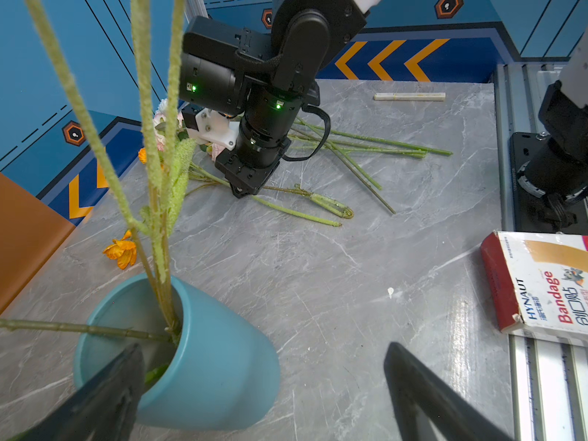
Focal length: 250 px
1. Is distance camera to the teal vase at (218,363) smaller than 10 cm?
No.
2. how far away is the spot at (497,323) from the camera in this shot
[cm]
31.8 cm from the camera.
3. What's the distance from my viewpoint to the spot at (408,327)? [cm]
Around 32.1 cm.
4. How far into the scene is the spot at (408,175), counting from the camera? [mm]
The depth is 443 mm.
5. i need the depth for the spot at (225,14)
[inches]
Maybe 25.6 in.
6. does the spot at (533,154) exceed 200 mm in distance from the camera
Yes.
